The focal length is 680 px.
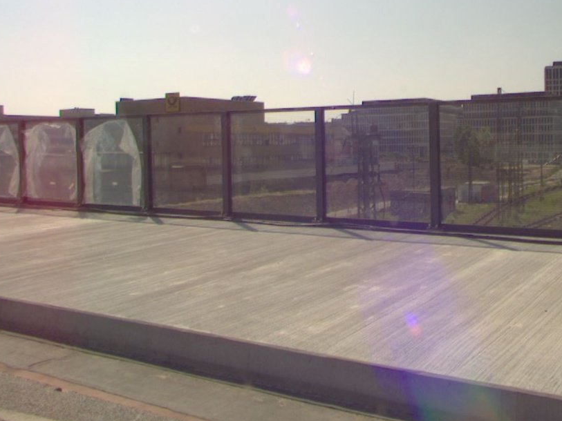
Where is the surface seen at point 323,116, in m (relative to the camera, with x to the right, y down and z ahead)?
(0.70, -1.44, 10.75)

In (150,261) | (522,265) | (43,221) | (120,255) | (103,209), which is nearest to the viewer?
(522,265)

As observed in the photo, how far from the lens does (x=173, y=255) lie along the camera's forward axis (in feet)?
28.4

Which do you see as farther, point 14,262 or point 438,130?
point 438,130

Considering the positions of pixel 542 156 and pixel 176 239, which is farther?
pixel 176 239

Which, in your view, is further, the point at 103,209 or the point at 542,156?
the point at 103,209

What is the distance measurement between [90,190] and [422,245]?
26.6 feet

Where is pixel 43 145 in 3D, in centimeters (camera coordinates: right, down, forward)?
(-513, -139, 1532)

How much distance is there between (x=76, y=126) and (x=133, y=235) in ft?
17.1

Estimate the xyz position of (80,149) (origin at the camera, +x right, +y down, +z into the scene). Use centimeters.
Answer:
(-410, -124, 1443)

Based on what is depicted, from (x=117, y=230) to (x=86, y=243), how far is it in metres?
1.09

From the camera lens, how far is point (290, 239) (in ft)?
31.1

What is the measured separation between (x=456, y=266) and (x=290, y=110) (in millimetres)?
4841

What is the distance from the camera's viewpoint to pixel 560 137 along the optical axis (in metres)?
8.59

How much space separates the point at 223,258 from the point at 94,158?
23.0 feet

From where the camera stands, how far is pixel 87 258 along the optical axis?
861 centimetres

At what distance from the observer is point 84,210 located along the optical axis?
13.9 metres

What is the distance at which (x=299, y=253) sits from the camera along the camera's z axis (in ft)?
27.4

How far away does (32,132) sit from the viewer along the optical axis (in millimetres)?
15450

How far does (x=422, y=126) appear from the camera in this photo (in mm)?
9846

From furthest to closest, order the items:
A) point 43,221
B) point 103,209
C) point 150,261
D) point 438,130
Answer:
point 103,209 → point 43,221 → point 438,130 → point 150,261

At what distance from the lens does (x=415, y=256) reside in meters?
7.88

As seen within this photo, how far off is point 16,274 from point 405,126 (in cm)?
551
